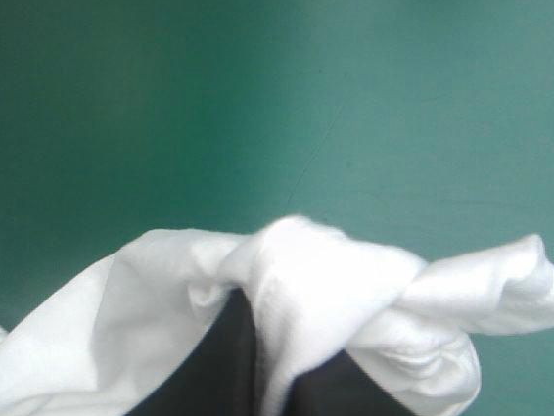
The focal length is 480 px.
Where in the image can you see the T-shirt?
(313, 264)

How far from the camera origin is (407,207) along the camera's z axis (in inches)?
10.22

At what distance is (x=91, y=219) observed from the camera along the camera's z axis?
291 mm

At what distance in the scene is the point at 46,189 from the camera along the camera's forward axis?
30.2cm

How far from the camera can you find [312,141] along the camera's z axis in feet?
0.916

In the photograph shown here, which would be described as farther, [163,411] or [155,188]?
[155,188]

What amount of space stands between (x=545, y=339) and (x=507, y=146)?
0.319 ft

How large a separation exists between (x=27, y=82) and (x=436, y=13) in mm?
267

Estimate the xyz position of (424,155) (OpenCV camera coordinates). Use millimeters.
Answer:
(80, -29, 265)

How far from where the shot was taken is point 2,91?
1.070 ft

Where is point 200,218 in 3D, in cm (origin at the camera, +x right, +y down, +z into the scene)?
(-4.5, 0.6, 27.9)

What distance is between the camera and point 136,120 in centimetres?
30.3

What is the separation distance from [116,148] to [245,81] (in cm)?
9.1

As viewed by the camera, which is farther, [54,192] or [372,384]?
[54,192]

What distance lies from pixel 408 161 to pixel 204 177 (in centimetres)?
11.7

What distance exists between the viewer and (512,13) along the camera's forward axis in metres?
0.278

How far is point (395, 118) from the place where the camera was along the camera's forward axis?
0.274 metres
